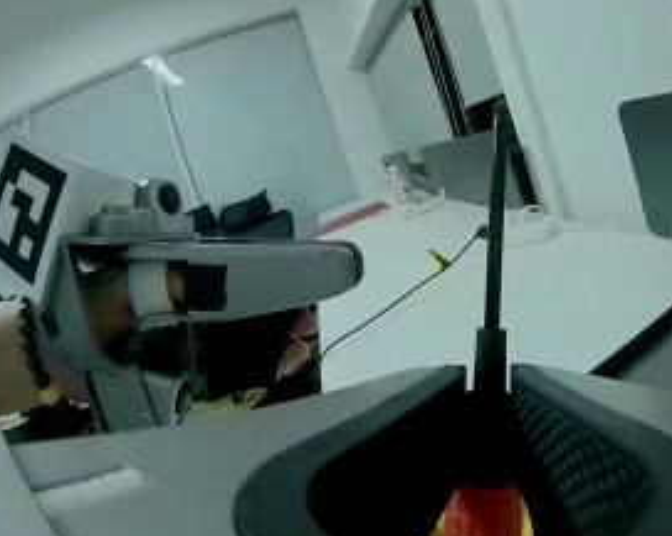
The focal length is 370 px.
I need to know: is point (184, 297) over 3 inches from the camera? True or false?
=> true
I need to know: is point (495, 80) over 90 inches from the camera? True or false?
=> false
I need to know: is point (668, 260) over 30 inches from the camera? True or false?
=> false
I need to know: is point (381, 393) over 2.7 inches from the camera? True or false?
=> true
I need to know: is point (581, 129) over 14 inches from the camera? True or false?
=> true
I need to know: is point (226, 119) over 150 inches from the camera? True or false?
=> false
